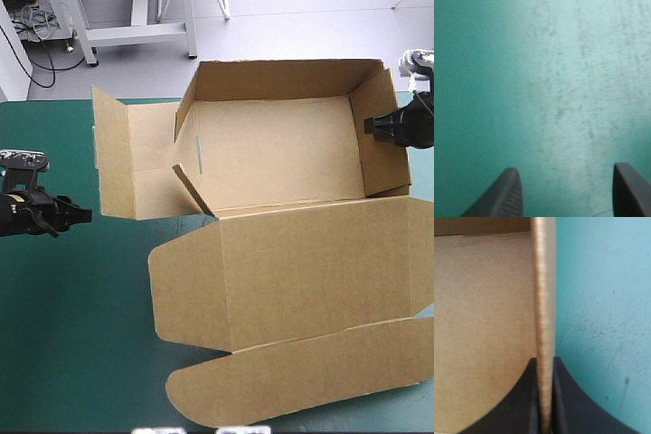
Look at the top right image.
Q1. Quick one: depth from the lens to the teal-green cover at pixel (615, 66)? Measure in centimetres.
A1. around 28.3 cm

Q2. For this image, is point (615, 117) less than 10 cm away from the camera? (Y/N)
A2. N

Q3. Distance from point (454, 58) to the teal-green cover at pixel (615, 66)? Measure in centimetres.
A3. around 14.9 cm

